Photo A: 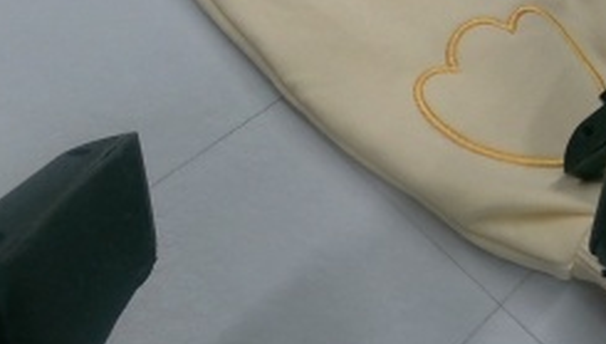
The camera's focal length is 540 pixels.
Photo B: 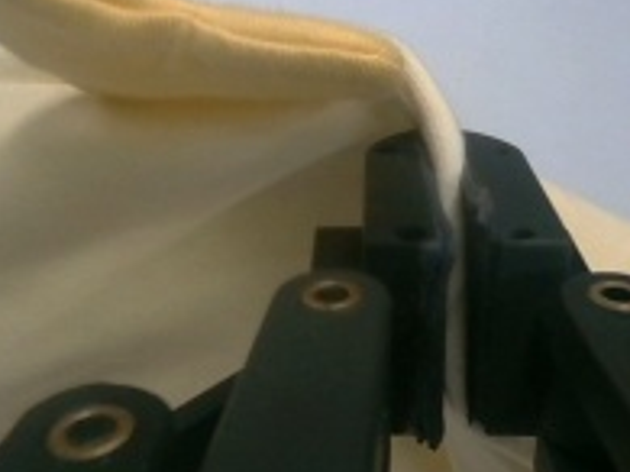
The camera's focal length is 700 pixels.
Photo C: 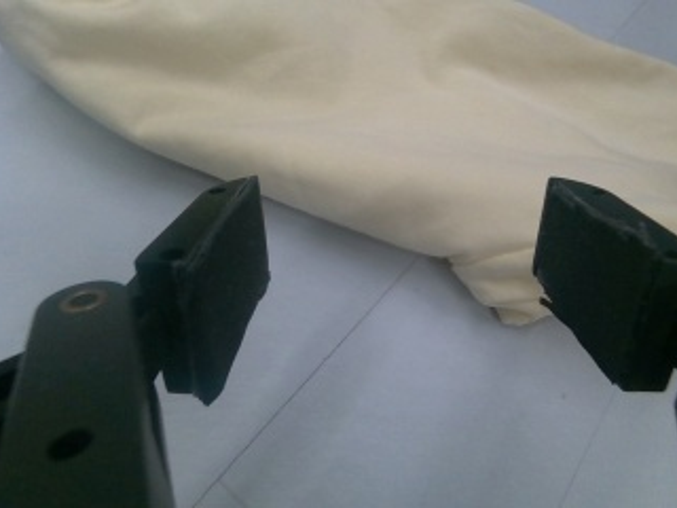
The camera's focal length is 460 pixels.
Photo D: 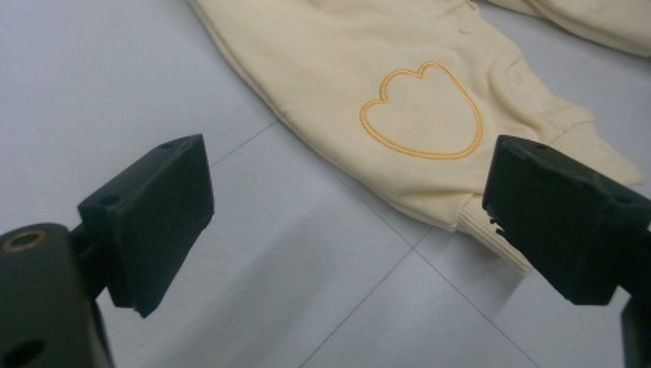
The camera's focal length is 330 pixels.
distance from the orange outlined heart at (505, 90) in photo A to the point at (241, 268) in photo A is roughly 10 cm
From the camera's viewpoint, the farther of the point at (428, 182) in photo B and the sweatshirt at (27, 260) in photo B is the sweatshirt at (27, 260) in photo B.
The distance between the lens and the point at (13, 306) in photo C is 16 cm.
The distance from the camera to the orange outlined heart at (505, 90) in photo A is 17 cm.
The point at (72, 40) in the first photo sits 19 cm from the camera.
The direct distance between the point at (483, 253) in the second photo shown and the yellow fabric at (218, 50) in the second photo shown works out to 5 cm.
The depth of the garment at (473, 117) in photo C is 21 cm.
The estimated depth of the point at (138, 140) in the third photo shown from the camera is 18 cm.
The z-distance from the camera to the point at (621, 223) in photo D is 6 cm.
